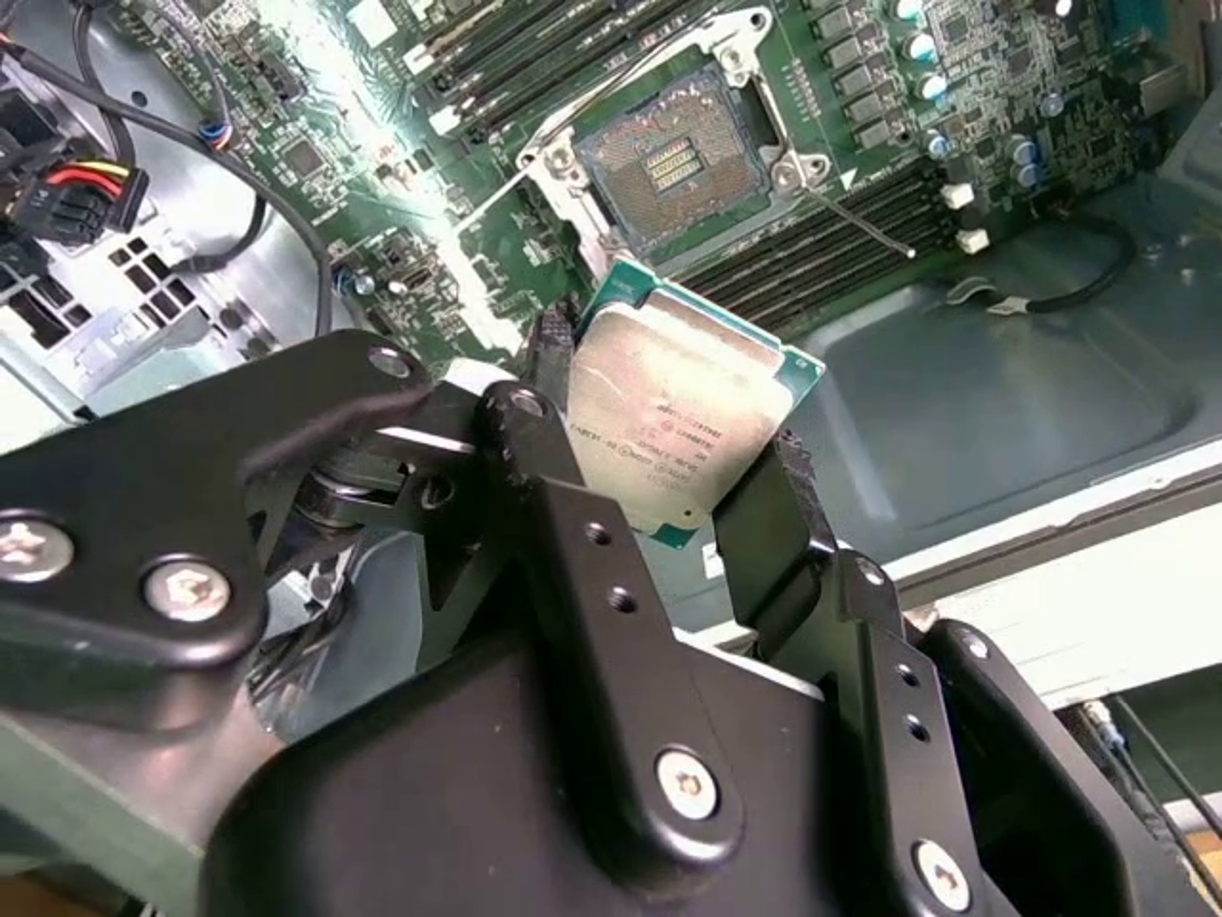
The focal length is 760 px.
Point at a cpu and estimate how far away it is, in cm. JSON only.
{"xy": [676, 425], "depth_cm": 14.5}
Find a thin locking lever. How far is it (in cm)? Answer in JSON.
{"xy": [879, 234], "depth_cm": 29.7}
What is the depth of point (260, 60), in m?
0.267
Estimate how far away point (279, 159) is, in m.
0.288
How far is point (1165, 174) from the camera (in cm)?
23.7
